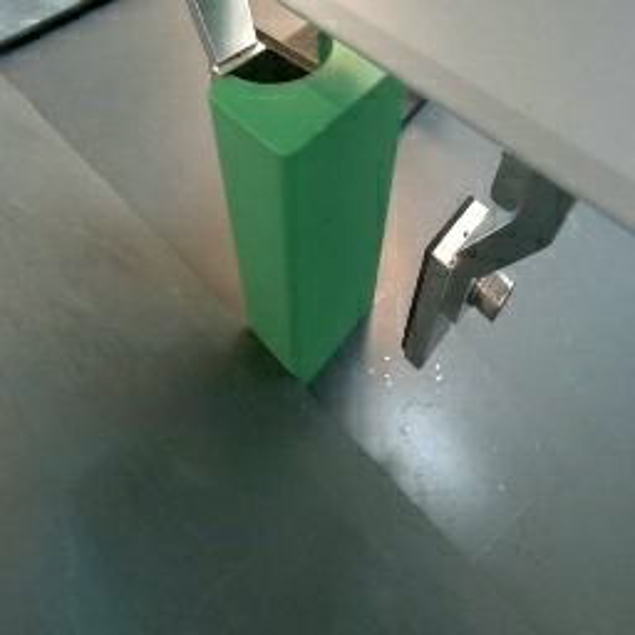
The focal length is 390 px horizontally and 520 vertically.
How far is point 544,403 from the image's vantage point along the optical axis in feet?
0.583

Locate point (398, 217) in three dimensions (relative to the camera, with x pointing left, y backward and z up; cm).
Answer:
(-5.3, -23.2, 4.5)

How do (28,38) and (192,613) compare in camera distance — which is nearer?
(192,613)

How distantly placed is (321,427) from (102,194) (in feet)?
0.516

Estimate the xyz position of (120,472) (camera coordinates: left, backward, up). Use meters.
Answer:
(0.045, -0.091, -0.027)

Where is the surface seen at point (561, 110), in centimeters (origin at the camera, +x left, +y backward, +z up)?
(-3.8, -5.8, 2.4)

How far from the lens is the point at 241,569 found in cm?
8.9

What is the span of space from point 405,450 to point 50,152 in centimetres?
22.8

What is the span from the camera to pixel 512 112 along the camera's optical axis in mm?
63

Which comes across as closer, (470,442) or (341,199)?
(341,199)

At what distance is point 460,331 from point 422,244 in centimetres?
4.7

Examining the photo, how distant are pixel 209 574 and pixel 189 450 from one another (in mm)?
30

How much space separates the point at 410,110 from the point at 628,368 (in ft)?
0.573

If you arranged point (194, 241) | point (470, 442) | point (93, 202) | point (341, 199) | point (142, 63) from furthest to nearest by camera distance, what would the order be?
point (142, 63), point (194, 241), point (93, 202), point (470, 442), point (341, 199)

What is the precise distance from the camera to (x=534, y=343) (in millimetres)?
192

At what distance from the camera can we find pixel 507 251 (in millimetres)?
96

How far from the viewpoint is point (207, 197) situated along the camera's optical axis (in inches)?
9.47

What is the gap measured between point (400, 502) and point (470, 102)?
114 millimetres

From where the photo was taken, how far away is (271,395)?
0.494ft

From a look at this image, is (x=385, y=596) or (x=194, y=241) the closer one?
(x=385, y=596)

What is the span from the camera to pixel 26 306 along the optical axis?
11.4 centimetres

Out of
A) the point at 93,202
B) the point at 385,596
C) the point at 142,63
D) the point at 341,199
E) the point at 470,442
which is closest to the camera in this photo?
the point at 385,596

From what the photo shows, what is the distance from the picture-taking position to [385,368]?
0.611 feet
